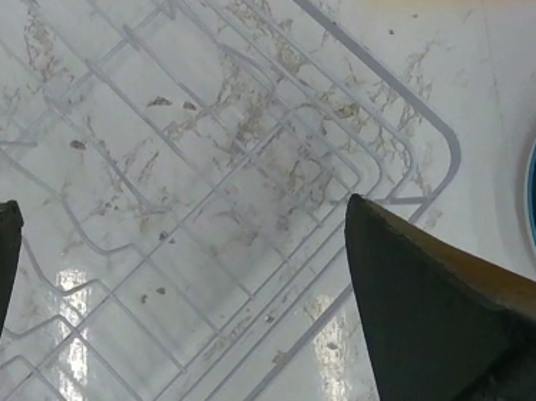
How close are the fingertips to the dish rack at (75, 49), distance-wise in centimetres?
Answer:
25.9cm
